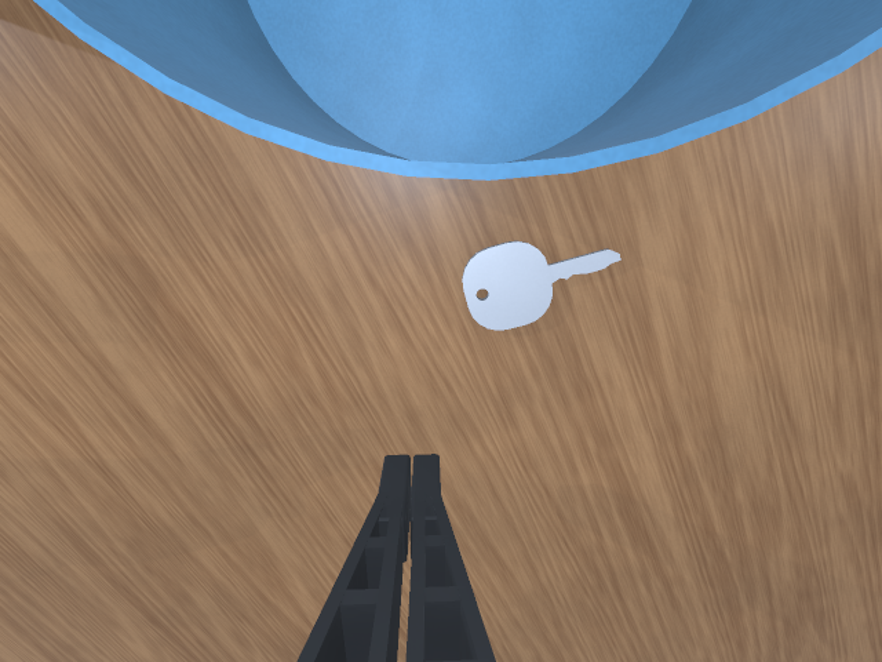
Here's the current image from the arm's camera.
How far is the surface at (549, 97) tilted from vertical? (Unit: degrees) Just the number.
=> 90
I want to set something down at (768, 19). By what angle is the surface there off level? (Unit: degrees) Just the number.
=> 85
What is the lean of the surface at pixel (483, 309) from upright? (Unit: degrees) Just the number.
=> 90
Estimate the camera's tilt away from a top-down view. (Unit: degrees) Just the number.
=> 19
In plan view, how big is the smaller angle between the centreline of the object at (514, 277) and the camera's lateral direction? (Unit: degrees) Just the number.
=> 16
